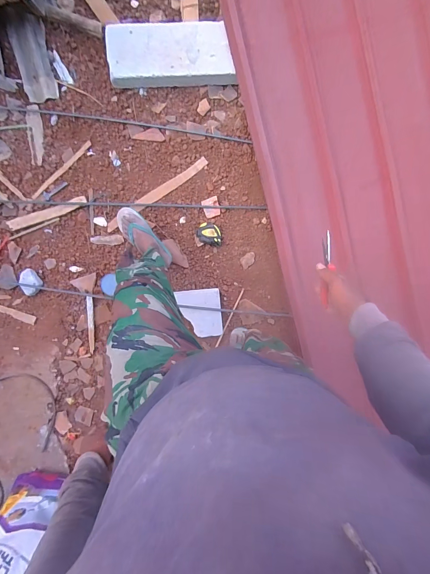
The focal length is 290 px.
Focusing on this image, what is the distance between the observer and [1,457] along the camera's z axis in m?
1.312

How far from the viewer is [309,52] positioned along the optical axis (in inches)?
45.74

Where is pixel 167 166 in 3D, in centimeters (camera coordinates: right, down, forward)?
(-21.0, -53.1, 127.2)

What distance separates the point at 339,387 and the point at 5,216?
5.275 ft

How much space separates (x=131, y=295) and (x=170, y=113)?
38.37 inches

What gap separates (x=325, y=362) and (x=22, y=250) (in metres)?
1.406

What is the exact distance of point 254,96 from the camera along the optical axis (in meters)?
1.121

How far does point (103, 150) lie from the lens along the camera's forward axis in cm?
127.4

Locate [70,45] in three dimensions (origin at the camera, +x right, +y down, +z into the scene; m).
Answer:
(-0.624, -1.042, 1.250)

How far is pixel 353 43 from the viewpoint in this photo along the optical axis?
1.164 meters

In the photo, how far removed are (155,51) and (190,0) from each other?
27.1 cm

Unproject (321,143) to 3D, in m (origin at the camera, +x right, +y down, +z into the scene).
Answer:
(0.439, -0.591, 1.196)

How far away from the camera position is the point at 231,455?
236 millimetres

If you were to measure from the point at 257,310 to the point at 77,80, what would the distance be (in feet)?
4.184

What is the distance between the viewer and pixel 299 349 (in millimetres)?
1269

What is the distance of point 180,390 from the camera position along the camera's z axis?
1.150ft

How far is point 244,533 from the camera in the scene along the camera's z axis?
0.582 ft

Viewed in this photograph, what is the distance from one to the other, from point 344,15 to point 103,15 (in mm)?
993

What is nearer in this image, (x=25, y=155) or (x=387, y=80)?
(x=387, y=80)
